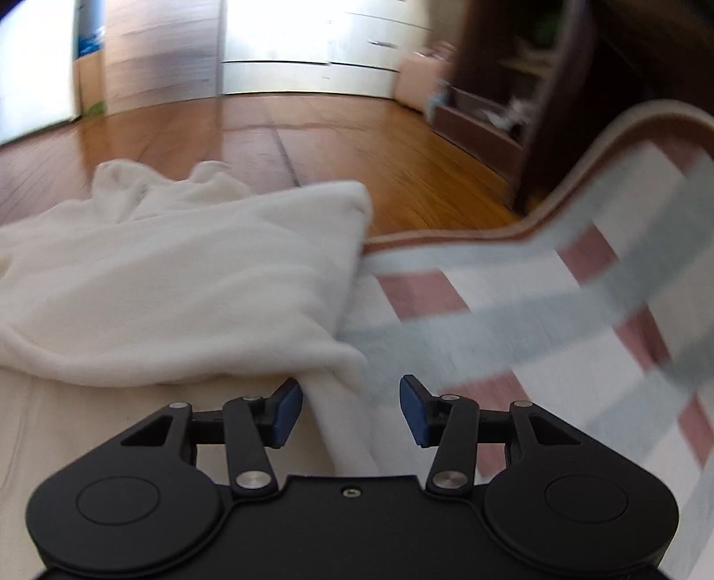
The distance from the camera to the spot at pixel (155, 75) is 780 mm.
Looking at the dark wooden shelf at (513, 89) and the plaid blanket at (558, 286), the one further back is the dark wooden shelf.
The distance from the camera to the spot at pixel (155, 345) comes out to 149 mm.
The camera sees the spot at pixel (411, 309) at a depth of 274 mm.
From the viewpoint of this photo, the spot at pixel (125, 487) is 47 mm away.
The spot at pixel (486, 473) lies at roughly 164 mm from the camera.
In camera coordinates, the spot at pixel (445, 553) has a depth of 40 mm.
